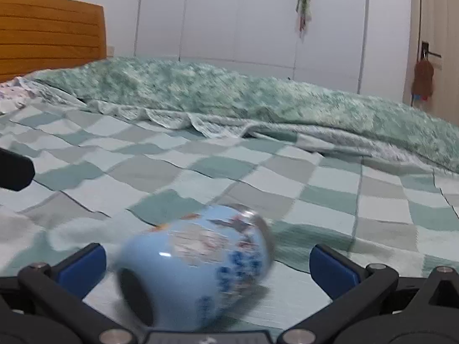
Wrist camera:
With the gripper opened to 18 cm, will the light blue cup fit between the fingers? yes
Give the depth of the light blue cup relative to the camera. approximately 19.2 cm
